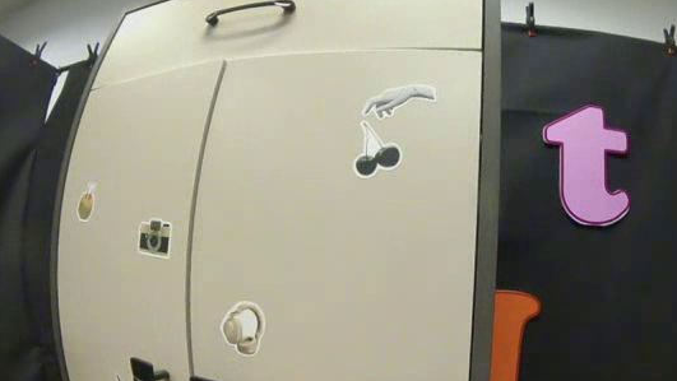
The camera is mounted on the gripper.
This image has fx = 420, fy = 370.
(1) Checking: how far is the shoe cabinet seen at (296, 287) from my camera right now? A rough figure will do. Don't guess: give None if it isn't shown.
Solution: 33 centimeters.
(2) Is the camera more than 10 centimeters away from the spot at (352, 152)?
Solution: Yes.
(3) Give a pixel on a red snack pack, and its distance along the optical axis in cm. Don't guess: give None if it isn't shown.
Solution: None
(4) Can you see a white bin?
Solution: No.
